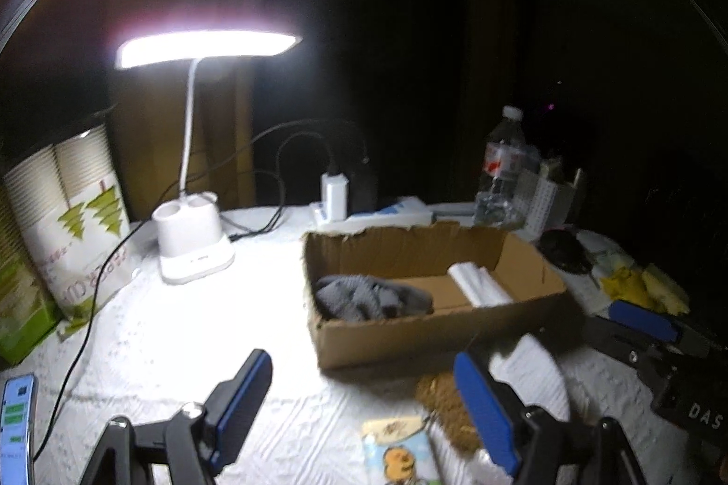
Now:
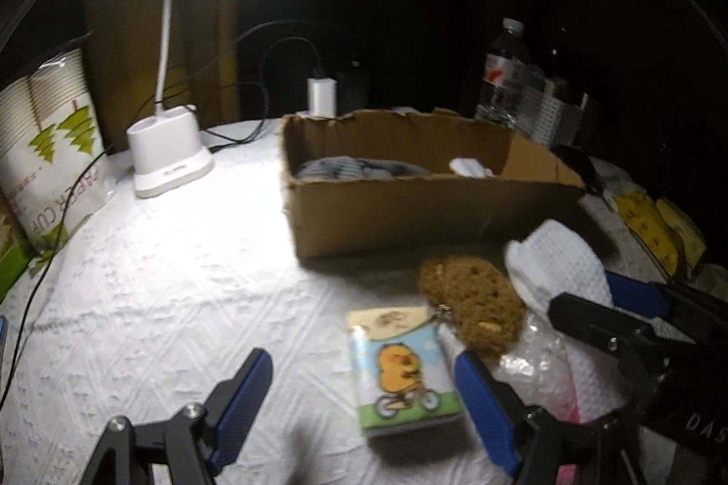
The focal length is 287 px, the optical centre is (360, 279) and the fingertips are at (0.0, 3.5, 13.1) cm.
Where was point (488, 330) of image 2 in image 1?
[467, 433]
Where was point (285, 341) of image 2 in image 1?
[313, 438]
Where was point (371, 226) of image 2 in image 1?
[380, 349]
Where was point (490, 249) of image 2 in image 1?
[478, 353]
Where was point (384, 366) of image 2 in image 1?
[389, 463]
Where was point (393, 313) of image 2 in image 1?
[396, 423]
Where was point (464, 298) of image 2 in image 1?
[450, 409]
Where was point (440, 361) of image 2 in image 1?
[429, 458]
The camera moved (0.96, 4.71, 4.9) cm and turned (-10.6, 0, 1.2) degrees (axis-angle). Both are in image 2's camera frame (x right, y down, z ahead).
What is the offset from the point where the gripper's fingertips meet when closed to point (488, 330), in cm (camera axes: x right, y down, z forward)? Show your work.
In image 1: (467, 433)
Lens distortion: too large to triangulate
Estimated depth ≈ 14.3 cm
Right of the camera ≈ 6.9 cm
Down from the camera ≈ 2.8 cm
Offset = (right, down, depth) − fingertips = (6.9, 2.8, 14.3) − (0.0, 3.5, 13.1) = (6.9, -0.7, 1.2) cm
Between the fingers? no
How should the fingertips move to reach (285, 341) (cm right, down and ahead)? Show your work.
In image 1: (313, 438)
Lens distortion: too large to triangulate
Estimated depth ≈ 15.9 cm
Right of the camera ≈ -4.3 cm
Down from the camera ≈ 3.6 cm
Offset = (right, down, depth) − fingertips = (-4.3, 3.6, 15.9) − (0.0, 3.5, 13.1) = (-4.3, 0.1, 2.8) cm
Between the fingers? no
